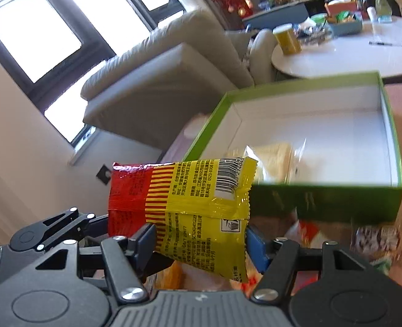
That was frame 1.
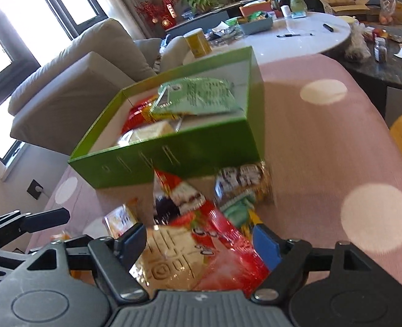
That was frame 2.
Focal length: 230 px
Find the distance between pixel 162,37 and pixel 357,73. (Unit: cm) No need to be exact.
approx 209 centimetres
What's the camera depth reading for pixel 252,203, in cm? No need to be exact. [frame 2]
I'd estimate 19 centimetres.
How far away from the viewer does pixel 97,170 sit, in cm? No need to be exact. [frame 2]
I'd say 30 centimetres.
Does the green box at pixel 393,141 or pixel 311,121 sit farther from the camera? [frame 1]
That would be pixel 311,121.
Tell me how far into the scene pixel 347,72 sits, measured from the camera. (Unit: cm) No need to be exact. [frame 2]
Its depth is about 27 centimetres.
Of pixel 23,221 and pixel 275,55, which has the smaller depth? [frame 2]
Pixel 23,221 is the nearer one.
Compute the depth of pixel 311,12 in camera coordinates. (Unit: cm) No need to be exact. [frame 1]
159 centimetres.
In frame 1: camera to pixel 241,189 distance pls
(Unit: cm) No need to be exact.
I'd estimate 12 centimetres.
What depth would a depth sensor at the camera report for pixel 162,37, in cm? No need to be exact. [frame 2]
Approximately 213 centimetres.
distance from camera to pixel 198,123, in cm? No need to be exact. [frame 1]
The depth is 54 centimetres.
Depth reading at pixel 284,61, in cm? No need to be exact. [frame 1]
About 78 centimetres from the camera.
